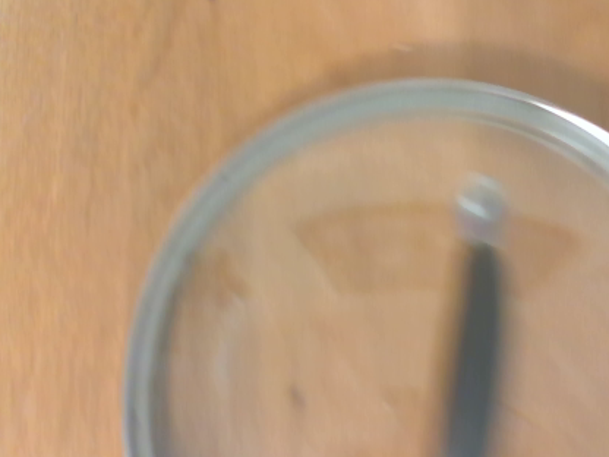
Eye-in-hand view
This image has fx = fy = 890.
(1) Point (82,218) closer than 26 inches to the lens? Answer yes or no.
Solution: Yes
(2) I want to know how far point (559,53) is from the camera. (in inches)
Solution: ~10.8 inches
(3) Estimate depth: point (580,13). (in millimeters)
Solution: ~277 millimeters
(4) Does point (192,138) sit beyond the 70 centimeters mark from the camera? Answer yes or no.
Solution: No
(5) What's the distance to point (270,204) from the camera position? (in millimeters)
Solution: ~280 millimeters
